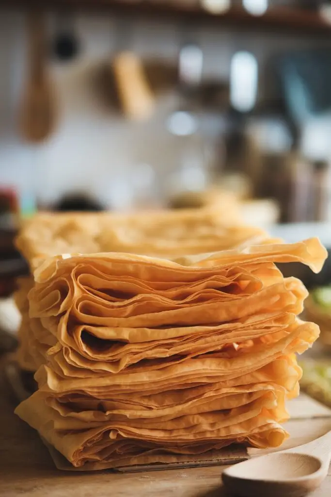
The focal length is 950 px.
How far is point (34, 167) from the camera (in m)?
2.244
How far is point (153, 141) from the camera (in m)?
2.373
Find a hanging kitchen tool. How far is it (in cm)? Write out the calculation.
Position in the image: (37, 85)
Opposite edges: (36, 11), (37, 141)
Span in pixels = sqrt((37 - 36)**2 + (141 - 11)**2) = 130 px
True span ~ 30.0 cm
Distance from the camera = focal length * true span / span in pixels = 950 * 30.0 / 130 = 219.2 cm
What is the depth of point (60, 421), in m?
0.897
